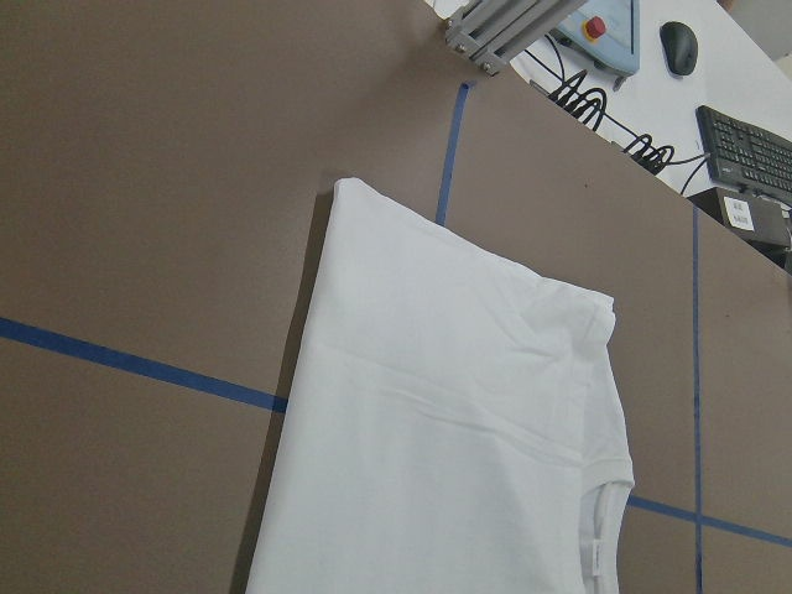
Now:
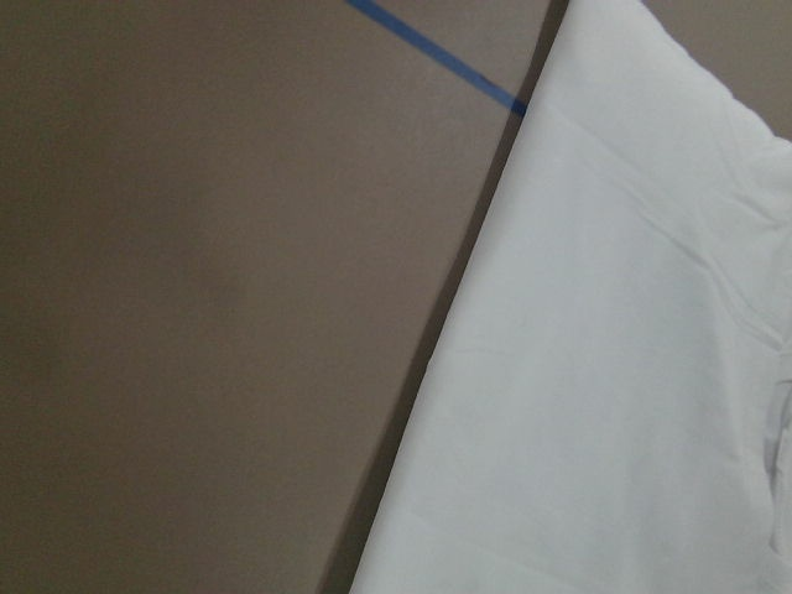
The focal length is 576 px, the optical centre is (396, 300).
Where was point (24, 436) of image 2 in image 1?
out of view
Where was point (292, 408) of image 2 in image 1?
out of view
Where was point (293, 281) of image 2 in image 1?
out of view
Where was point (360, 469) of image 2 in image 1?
out of view
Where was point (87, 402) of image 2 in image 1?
out of view
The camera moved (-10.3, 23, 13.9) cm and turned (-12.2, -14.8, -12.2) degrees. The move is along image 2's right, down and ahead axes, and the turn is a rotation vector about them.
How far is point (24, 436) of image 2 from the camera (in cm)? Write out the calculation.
Same point in image 1: out of view, so can't triangulate
Estimated depth: about 19.1 cm
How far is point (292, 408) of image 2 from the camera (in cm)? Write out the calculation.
Same point in image 1: out of view, so can't triangulate
Estimated depth: about 22.1 cm
